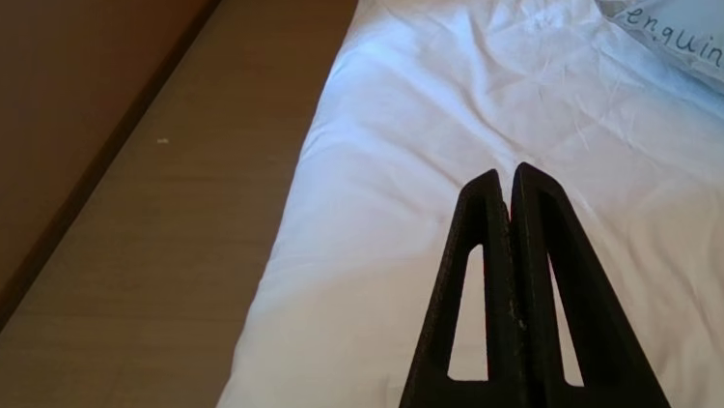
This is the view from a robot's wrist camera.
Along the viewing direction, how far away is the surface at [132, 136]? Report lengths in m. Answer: 1.73 m
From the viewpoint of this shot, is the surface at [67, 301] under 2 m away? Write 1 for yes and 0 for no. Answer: 1
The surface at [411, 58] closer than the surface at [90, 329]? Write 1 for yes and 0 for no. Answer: 1
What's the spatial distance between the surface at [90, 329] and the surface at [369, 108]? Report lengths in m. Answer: 0.87 m
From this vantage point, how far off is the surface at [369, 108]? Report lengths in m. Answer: 0.68 m
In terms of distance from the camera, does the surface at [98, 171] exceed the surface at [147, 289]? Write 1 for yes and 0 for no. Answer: 1
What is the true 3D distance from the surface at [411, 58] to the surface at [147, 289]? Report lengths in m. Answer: 0.84 m
